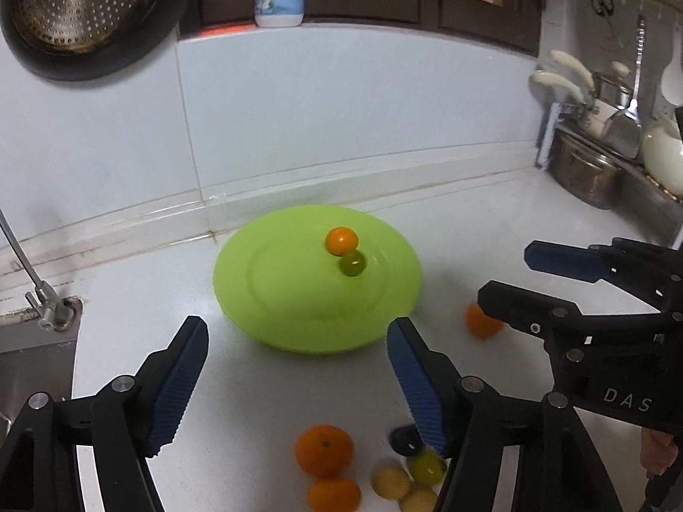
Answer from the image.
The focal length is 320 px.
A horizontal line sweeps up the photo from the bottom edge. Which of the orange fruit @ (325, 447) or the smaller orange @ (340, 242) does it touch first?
the orange fruit
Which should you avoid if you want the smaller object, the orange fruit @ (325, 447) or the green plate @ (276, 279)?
the green plate
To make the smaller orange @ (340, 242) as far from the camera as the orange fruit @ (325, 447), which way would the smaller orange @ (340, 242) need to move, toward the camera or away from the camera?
toward the camera
